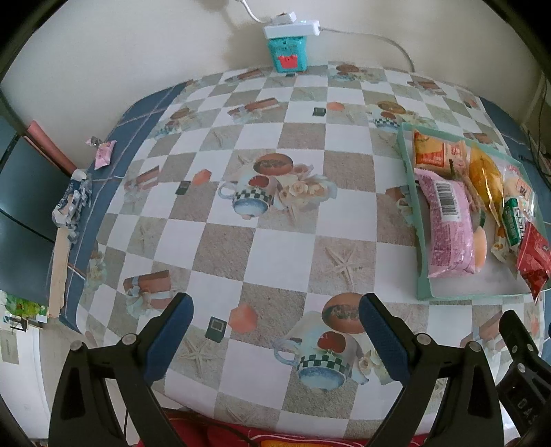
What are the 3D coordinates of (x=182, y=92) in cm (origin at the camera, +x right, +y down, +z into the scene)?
(-24.6, -38.5, 43.0)

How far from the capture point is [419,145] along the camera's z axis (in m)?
0.196

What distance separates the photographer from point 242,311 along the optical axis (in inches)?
7.94

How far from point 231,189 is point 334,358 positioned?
227 mm

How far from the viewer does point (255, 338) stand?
7.41 inches

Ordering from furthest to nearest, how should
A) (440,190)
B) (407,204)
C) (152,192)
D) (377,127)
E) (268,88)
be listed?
(268,88), (152,192), (377,127), (407,204), (440,190)

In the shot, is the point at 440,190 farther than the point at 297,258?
No

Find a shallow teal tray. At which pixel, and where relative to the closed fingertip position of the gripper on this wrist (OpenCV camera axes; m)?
(423,292), offset (0.139, 0.018, 0.027)

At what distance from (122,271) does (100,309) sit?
0.083m

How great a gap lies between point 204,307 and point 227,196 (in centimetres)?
13.8

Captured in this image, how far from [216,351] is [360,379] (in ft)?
0.477

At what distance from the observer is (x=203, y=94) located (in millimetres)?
398

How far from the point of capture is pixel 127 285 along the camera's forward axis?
240mm

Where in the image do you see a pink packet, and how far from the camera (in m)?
[447,227], 0.134 m

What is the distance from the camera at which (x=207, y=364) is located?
7.19 inches

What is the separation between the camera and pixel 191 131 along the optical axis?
0.339 meters

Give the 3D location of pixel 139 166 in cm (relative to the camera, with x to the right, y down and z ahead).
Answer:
(-26.4, -13.7, 33.6)

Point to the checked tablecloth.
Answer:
(262, 241)

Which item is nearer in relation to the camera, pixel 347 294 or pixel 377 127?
pixel 347 294

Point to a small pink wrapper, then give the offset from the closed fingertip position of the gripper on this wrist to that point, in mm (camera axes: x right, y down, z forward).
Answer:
(103,155), offset (-419, -234, 233)

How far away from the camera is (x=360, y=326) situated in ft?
0.574
